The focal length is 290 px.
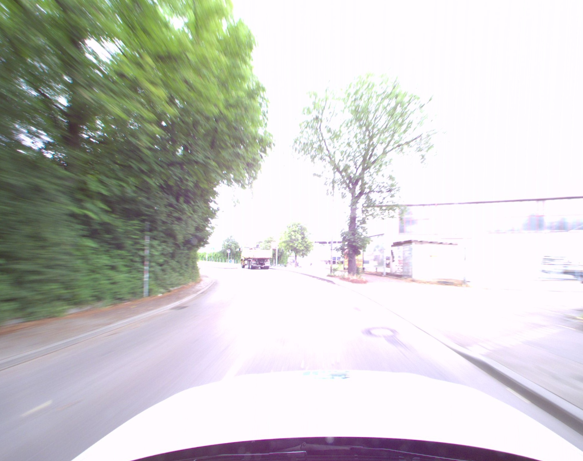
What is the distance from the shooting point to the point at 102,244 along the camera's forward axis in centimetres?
1065

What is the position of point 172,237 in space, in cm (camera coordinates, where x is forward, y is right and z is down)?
(1477, -558, 40)

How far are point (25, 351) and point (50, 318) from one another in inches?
119

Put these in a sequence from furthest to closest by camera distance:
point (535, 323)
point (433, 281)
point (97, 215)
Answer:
point (433, 281)
point (97, 215)
point (535, 323)

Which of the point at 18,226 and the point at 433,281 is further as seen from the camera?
the point at 433,281

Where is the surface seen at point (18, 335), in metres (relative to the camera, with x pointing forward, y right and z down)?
(6.28, -5.38, 2.10)

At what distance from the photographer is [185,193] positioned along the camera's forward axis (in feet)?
54.9

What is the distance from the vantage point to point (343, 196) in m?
18.2

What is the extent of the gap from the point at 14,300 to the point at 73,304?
1.61 metres

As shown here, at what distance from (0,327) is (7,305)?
52cm

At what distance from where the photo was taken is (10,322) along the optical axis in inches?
274

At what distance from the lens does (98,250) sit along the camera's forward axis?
1045cm

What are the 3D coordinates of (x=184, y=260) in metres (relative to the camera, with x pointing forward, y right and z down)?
(16.49, -5.67, 1.68)

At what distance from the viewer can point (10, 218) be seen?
300 inches

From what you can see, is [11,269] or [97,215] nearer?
[11,269]

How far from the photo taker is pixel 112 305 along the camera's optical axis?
9998 mm

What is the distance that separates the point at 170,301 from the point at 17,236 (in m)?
4.81

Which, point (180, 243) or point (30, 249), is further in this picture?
point (180, 243)

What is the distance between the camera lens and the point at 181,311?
969 cm

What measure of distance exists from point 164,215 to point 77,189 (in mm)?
3417

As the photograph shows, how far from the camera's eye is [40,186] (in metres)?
7.41

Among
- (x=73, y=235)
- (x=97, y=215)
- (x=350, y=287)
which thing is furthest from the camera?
(x=350, y=287)

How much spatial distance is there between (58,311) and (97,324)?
1648mm
